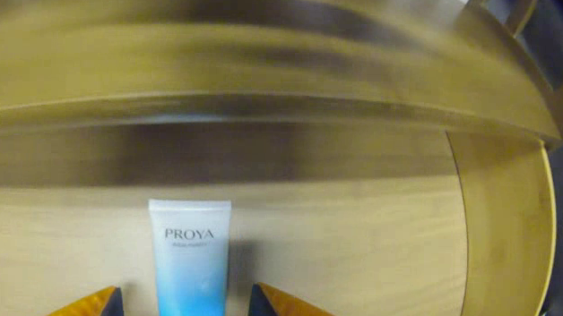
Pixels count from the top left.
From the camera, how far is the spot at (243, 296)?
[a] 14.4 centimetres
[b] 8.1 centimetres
a
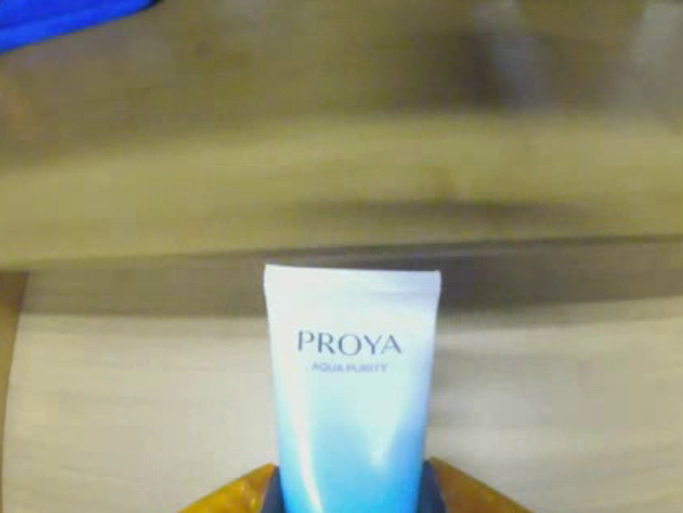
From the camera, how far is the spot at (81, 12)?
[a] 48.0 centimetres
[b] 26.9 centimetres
b
